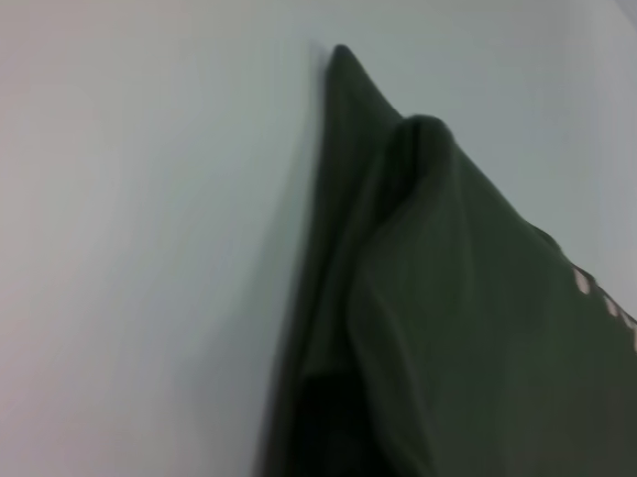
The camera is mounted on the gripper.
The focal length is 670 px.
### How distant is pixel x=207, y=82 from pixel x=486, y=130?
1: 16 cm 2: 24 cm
2

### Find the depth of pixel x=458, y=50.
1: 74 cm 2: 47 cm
2

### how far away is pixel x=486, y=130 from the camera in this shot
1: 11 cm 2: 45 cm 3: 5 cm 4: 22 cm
2

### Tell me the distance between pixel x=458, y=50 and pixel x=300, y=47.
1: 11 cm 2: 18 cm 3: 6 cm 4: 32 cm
2

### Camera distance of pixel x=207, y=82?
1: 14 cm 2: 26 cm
2

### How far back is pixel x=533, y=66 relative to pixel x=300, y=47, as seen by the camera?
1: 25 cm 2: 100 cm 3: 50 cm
1

